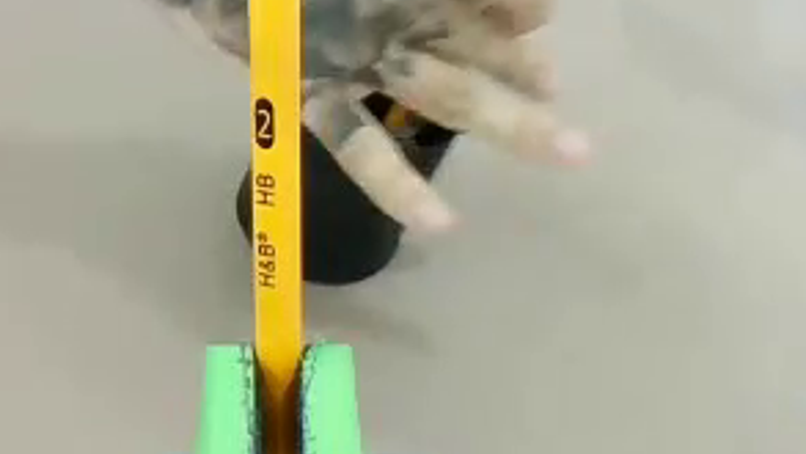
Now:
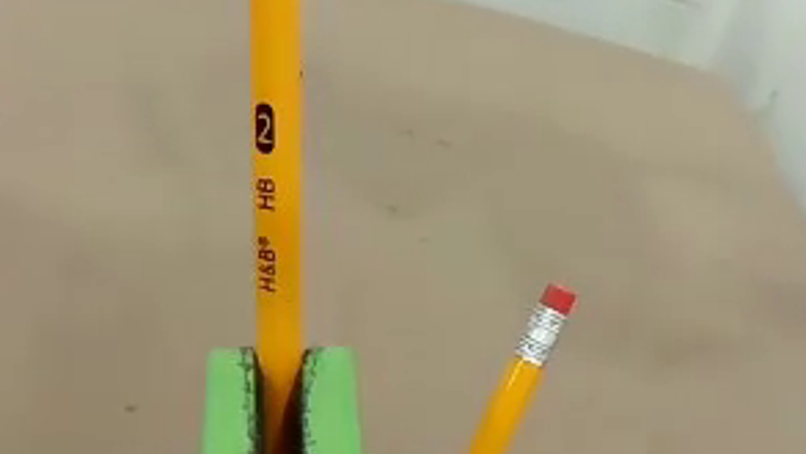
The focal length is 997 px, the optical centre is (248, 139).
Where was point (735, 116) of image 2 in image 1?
out of view
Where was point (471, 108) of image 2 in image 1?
out of view
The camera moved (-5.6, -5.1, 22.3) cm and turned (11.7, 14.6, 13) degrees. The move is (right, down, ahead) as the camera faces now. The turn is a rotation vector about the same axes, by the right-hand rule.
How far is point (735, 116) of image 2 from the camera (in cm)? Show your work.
In image 1: out of view, so can't triangulate
Estimated depth ≈ 67.8 cm
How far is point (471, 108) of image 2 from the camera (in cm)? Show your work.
In image 1: out of view, so can't triangulate
Estimated depth ≈ 59.2 cm
